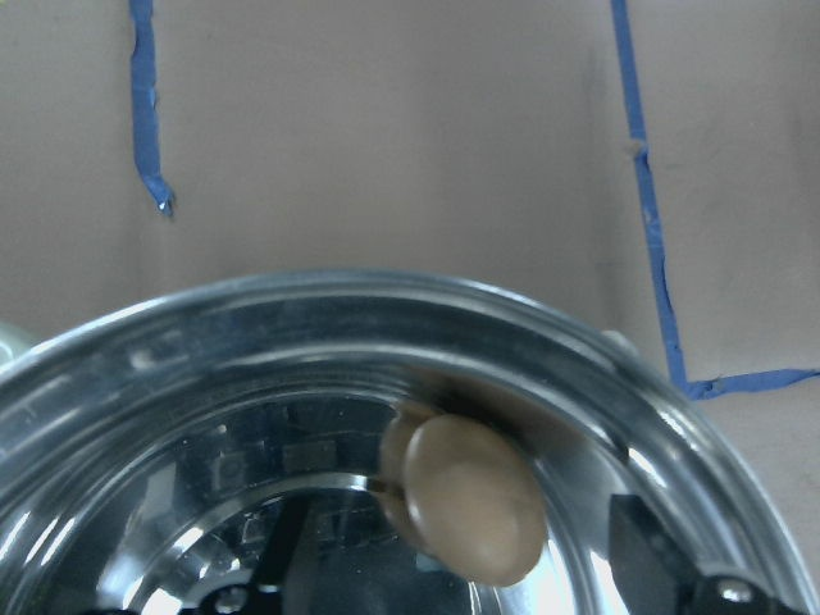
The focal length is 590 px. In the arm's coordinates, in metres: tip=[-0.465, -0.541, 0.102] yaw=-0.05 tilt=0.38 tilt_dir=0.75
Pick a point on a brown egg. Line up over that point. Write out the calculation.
Brown egg: pixel (470, 487)
Spot straight below the gripper: (434, 508)
Offset right in the image ≈ 0.012 m
Offset up in the image ≈ 0.007 m
Image right, in the arm's axes = (cos(yaw), sin(yaw)) = (cos(-0.05), sin(-0.05)) = (0.999, -0.050)
Image up, in the arm's axes = (-sin(yaw), cos(yaw)) = (0.050, 0.999)
Move = offset right * image right + offset up * image up = 0.012 * (0.999, -0.050) + 0.007 * (0.050, 0.999) = (0.012, 0.006) m
New position = tip + move = (-0.465, -0.541) + (0.012, 0.006) = (-0.453, -0.535) m
Distance to move = sqrt(0.012^2 + 0.006^2) = 0.013 m
Lined up to begin with (within 0.02 m)? 0.013 < 0.02, so yes
